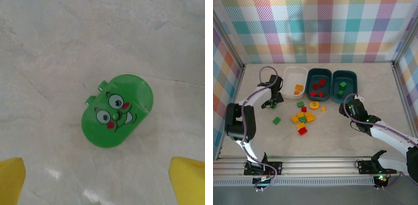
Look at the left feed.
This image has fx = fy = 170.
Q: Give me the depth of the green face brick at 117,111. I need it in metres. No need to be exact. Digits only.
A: 0.13
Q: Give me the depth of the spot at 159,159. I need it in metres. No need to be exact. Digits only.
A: 0.16
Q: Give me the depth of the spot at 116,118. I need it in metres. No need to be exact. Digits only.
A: 0.13
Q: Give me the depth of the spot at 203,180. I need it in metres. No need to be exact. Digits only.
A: 0.07
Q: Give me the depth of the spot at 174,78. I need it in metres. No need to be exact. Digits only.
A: 0.15
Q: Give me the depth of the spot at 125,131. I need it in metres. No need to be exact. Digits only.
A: 0.13
